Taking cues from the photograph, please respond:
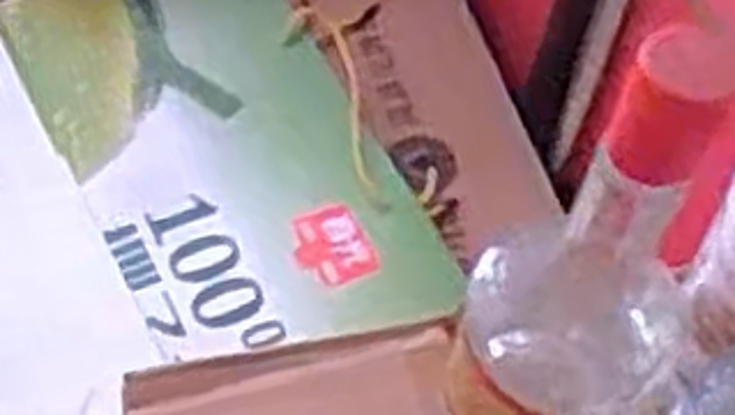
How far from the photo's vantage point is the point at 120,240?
0.993 m

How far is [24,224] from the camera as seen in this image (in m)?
1.012

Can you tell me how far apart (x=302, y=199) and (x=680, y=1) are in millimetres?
271

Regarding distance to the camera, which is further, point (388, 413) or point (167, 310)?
point (167, 310)

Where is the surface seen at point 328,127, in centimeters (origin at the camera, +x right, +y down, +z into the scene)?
(-2.7, -5.5, 104.4)

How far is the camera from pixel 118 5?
3.554 ft

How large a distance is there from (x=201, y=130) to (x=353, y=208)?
0.125 m

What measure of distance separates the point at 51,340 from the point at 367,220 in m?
0.220

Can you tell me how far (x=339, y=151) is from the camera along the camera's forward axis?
1030 millimetres

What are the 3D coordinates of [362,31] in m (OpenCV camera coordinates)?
(-0.004, -0.131, 1.131)

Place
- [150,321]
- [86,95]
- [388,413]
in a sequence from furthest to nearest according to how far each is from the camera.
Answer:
[86,95] → [150,321] → [388,413]

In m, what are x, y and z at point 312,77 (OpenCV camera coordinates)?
(-0.039, -0.093, 1.081)

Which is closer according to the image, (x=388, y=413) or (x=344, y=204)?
(x=388, y=413)

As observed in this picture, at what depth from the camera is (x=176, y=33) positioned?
107.4 centimetres

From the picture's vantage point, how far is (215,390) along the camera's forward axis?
26.19 inches

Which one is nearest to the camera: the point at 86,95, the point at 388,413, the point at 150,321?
the point at 388,413

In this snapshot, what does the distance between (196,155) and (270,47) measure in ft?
0.345

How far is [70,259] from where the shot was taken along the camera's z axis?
991 millimetres

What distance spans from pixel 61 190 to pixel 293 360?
0.396 m

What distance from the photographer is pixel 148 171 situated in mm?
1022

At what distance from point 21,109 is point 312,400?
0.486 metres

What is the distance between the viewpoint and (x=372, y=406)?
2.167 feet
